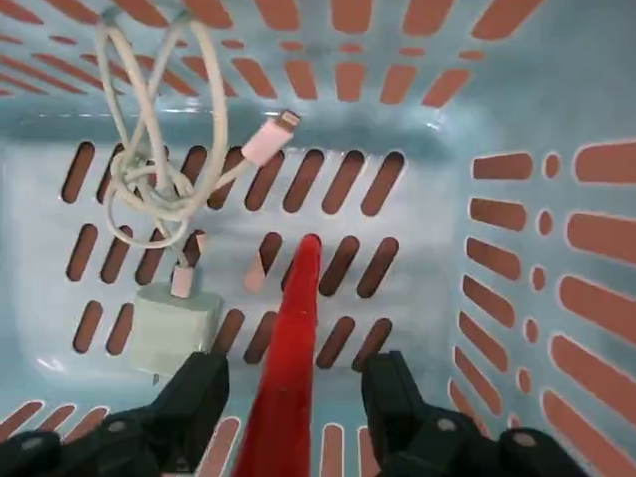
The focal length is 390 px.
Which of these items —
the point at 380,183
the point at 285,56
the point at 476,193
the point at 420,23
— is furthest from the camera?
the point at 380,183

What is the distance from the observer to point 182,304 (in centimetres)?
21.5

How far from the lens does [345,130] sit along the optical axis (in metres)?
0.210

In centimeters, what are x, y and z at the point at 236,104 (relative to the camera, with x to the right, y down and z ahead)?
(-4.3, -7.0, 20.3)

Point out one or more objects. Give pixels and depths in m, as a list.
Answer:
- pale pink plug (267, 141): 0.127 m

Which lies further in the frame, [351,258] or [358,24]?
[351,258]

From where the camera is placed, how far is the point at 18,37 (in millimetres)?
130

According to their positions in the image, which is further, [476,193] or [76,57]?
[476,193]

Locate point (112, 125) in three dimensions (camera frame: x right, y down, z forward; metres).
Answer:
(-0.115, -0.063, 0.217)

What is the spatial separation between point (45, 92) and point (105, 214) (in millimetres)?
66

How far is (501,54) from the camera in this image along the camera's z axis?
125mm

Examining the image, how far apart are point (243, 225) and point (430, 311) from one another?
0.387 ft

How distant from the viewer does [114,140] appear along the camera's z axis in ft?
0.718

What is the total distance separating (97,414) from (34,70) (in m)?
0.187

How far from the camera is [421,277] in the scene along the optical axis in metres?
0.219

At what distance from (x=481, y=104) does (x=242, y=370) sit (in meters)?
0.194

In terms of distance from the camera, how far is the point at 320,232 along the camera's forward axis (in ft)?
0.721

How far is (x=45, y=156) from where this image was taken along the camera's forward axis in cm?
22.3
